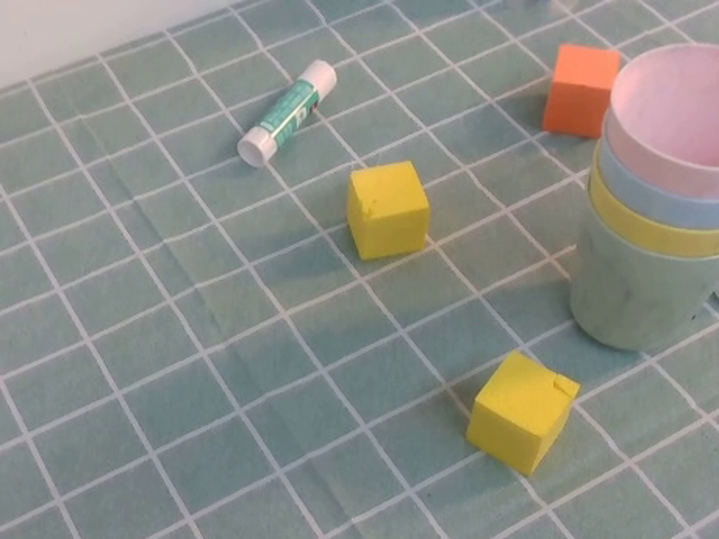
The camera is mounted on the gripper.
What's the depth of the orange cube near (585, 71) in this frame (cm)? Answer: 55.9 cm.
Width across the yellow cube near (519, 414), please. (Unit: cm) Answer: 3.9 cm.
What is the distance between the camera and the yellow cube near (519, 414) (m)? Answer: 0.425 m.
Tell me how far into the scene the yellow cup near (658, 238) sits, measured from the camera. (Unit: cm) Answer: 41.1 cm.
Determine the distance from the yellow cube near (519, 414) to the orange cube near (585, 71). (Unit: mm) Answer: 248 mm.
